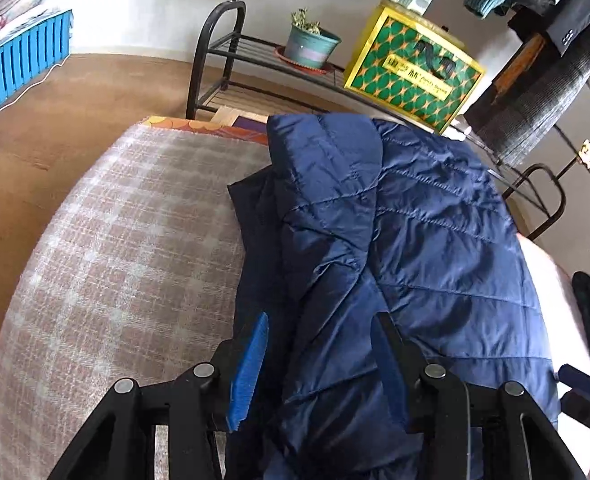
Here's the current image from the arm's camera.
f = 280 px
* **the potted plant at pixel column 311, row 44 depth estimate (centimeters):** 59
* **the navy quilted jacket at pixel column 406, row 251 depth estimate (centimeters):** 17
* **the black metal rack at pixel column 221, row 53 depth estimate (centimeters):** 59
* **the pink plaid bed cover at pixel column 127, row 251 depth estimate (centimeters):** 19
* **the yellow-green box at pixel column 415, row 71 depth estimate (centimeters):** 56
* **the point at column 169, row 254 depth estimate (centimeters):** 20
